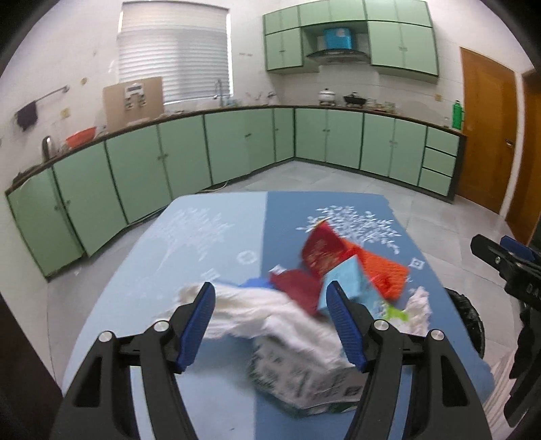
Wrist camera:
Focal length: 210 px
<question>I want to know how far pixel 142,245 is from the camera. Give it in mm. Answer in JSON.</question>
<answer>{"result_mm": 365}</answer>
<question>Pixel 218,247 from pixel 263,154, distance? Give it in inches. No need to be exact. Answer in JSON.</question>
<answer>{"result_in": 82}</answer>
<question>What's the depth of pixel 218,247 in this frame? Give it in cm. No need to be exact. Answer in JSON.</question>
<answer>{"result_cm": 36}</answer>
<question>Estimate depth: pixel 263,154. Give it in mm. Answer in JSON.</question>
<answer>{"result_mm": 2250}</answer>
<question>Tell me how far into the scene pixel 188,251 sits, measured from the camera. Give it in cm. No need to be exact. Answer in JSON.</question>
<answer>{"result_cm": 35}</answer>
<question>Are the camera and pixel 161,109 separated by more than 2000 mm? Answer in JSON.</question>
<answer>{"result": false}</answer>
